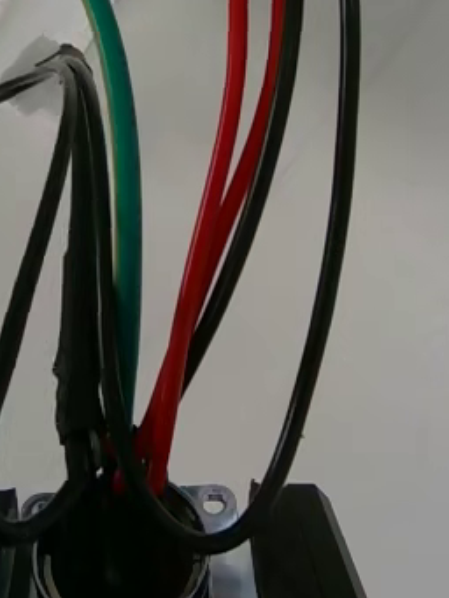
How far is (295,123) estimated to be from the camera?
0.30 metres

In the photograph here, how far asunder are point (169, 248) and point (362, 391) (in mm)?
112

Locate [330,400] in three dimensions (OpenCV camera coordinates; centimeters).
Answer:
(4.6, 4.3, 31.7)

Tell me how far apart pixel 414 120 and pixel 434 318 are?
0.265 feet

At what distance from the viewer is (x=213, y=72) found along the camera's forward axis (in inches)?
12.60

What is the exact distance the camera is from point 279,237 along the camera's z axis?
0.32 metres

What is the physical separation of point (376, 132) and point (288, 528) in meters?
0.22

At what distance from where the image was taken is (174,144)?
335 millimetres

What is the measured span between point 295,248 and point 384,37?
0.10 meters

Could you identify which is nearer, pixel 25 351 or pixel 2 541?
pixel 2 541

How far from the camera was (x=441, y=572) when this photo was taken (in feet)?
1.00

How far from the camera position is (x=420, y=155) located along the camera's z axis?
283 mm

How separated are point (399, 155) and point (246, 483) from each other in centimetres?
16.8

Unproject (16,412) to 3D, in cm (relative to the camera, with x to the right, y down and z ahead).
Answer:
(-12.4, 6.8, 41.4)

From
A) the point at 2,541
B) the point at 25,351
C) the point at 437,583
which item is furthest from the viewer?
the point at 25,351

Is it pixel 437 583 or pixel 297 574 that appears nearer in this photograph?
pixel 297 574

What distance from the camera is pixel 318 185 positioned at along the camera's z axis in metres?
0.30

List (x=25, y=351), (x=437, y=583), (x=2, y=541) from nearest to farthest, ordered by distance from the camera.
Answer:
(x=2, y=541)
(x=437, y=583)
(x=25, y=351)

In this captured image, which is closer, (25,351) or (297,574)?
(297,574)

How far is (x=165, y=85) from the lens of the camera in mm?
333

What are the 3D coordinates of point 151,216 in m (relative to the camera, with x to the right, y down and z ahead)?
(-0.037, -0.042, 0.347)

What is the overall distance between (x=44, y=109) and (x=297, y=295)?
17.8 cm

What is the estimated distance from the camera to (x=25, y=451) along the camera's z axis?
1.358ft
